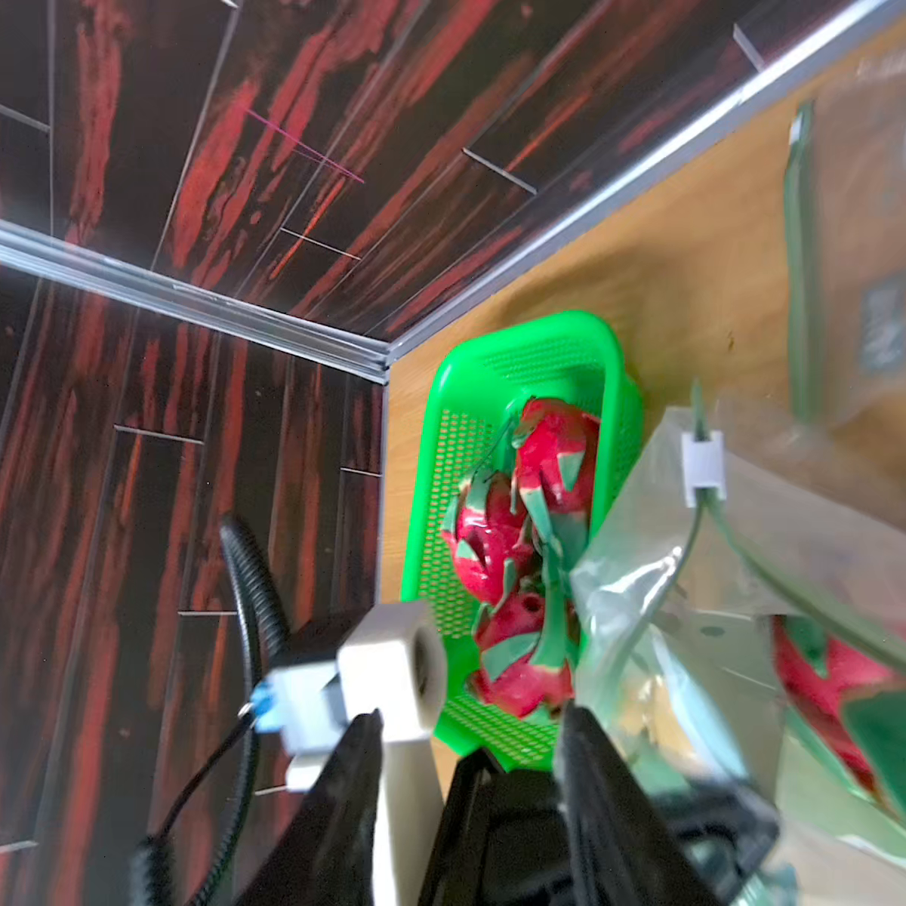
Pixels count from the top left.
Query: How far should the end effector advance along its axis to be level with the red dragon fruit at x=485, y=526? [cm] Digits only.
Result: 34
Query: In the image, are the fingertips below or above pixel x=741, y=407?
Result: below
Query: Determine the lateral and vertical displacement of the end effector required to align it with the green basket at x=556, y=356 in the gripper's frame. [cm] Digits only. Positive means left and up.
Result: (-9, -6)
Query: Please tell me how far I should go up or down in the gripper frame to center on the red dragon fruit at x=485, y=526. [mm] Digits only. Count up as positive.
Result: -192
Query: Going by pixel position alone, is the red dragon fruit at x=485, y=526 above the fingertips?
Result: yes
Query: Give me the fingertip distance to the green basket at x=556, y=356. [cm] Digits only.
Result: 43
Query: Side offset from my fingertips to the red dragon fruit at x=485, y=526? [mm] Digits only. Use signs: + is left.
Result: -24
